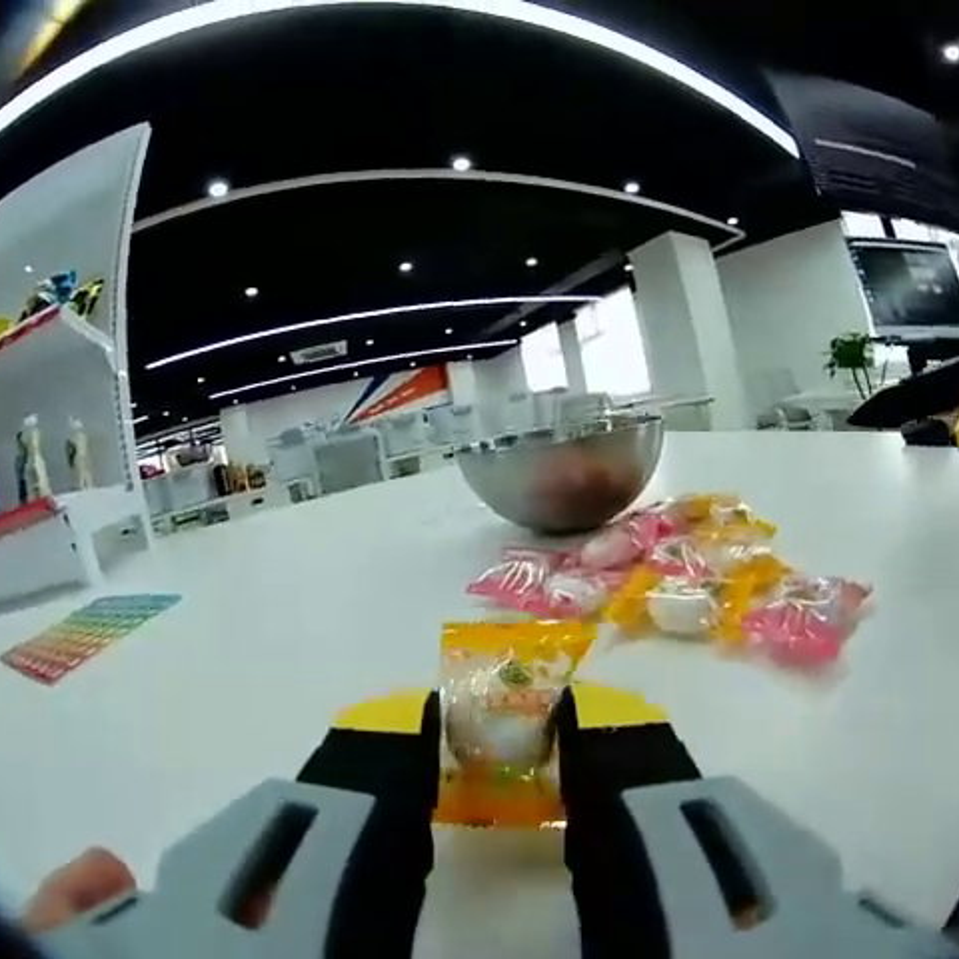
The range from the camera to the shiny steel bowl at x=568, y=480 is 31 centimetres.
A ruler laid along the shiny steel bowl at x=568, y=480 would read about 15 centimetres.
